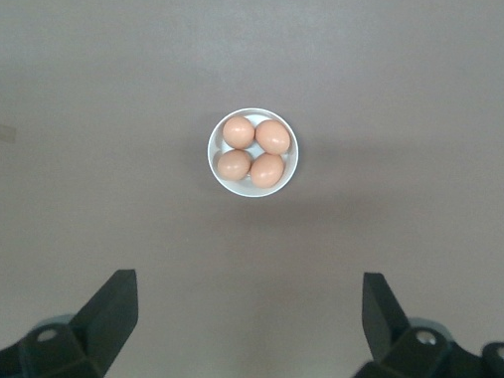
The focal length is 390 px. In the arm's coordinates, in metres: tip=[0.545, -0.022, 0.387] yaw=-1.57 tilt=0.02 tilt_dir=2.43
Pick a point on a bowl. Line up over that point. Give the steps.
Bowl: pixel (252, 150)
Going straight down, the gripper lands at: (271, 152)
Offset right in the picture: about -0.028 m
Offset up in the picture: about -0.001 m
Picture right, in the arm's axes = (cos(yaw), sin(yaw)) = (cos(-1.57), sin(-1.57)) = (0.001, -1.000)
Picture up, in the arm's axes = (-sin(yaw), cos(yaw)) = (1.000, 0.001)
Move = offset right * picture right + offset up * picture up = -0.028 * (0.001, -1.000) + (-0.001) * (1.000, 0.001) = (-0.001, 0.028) m
Goal = tip + move = (0.545, -0.022) + (-0.001, 0.028) = (0.544, 0.006) m
Length of the move = sqrt((-0.001)^2 + 0.028^2) = 0.028 m
Lined up to begin with (within 0.02 m)? 0.028 >= 0.02, so no
